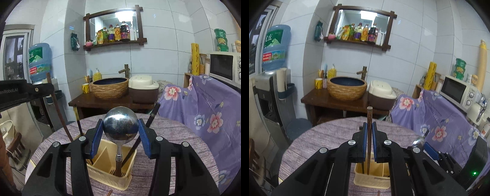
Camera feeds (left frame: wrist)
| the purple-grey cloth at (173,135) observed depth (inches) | 14 |
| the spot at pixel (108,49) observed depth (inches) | 40 |
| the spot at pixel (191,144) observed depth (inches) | 10 |
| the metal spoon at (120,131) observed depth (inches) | 4 |
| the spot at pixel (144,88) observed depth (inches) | 24 |
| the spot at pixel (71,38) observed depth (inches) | 30 |
